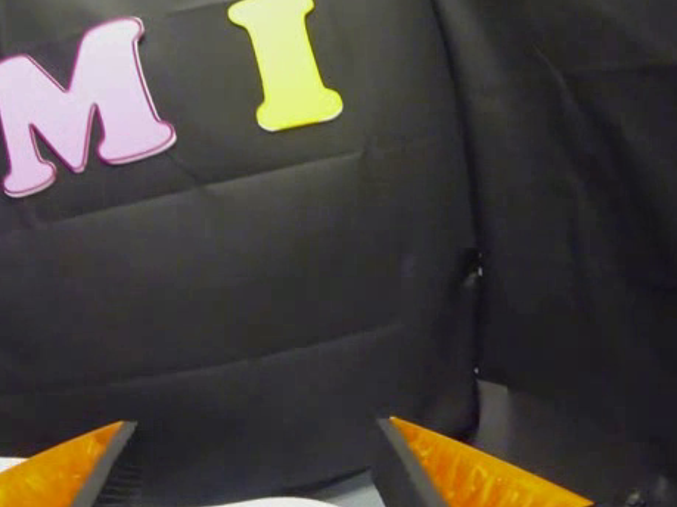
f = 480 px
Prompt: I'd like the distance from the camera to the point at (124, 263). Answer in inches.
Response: approximately 33.4 inches

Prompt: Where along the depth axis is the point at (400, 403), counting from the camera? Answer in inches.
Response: approximately 42.0 inches

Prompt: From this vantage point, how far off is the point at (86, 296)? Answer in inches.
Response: approximately 33.2 inches

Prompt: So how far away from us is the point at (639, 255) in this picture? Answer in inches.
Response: approximately 27.5 inches

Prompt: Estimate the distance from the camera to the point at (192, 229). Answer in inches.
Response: approximately 34.0 inches

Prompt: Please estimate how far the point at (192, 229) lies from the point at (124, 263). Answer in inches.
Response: approximately 6.0 inches

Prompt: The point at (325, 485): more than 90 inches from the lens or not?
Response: no

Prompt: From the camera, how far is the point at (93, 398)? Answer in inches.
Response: approximately 34.8 inches

